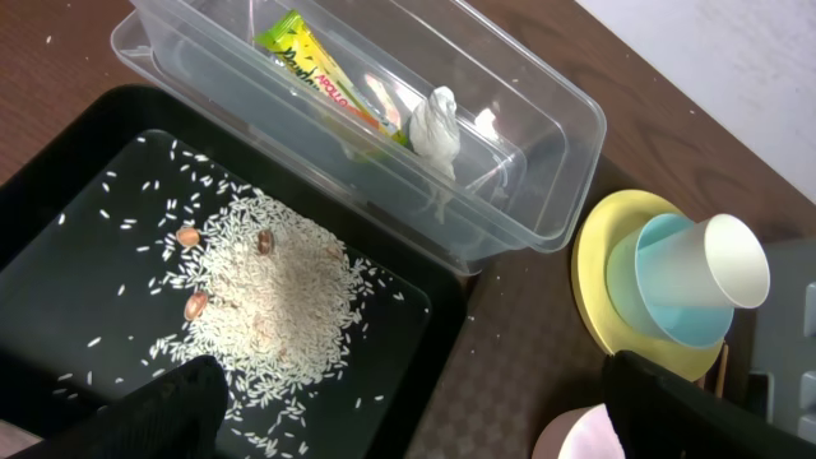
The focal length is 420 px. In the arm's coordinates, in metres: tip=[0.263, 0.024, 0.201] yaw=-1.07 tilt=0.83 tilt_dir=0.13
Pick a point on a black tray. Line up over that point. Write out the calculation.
Black tray: pixel (64, 307)
Spot straight below the gripper: (296, 365)
Offset right in the image ≈ -0.138 m
Offset up in the image ≈ 0.031 m
Image right, in the arm's axes = (cos(yaw), sin(yaw)) = (cos(-1.07), sin(-1.07)) = (0.480, -0.877)
Image up, in the arm's axes = (-sin(yaw), cos(yaw)) = (0.877, 0.480)
Move = offset right * image right + offset up * image up = -0.138 * (0.480, -0.877) + 0.031 * (0.877, 0.480) = (-0.039, 0.136) m
Goal = tip + move = (0.263, 0.024) + (-0.039, 0.136) = (0.224, 0.160) m
Length of the move = sqrt((-0.039)^2 + 0.136^2) = 0.141 m
Lined up before the move (within 0.02 m)? 0.141 >= 0.02, so no
